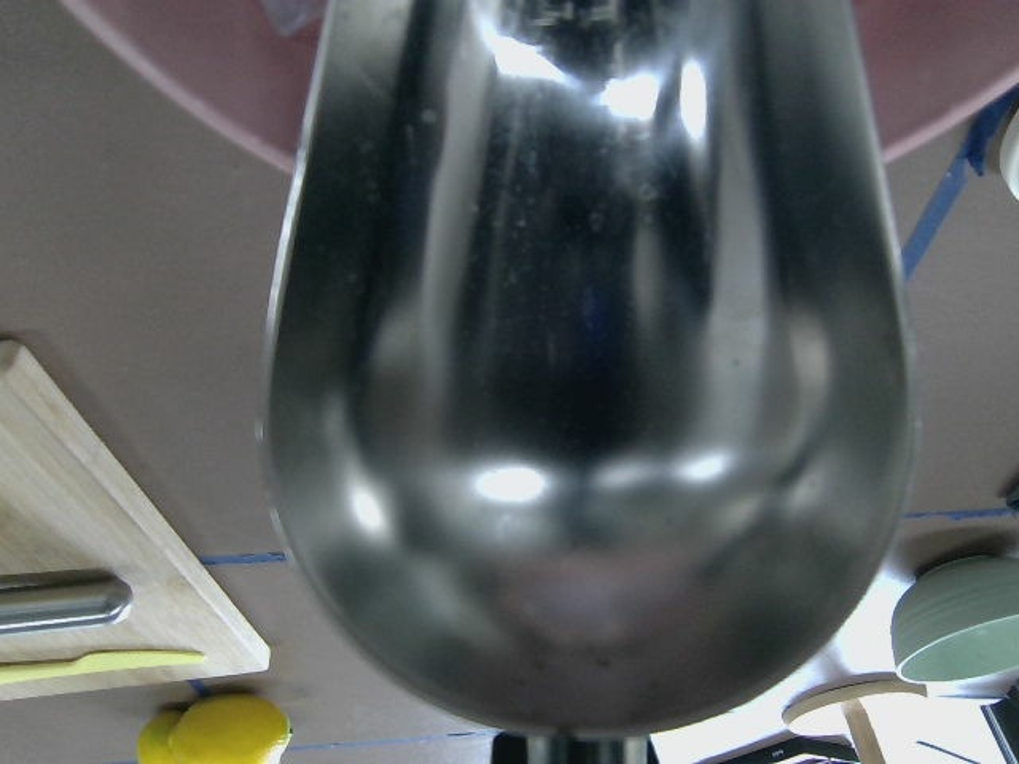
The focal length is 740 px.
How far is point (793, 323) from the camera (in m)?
0.11
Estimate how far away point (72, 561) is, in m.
0.39
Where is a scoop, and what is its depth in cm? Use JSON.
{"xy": [706, 476], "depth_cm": 12.7}
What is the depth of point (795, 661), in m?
0.10
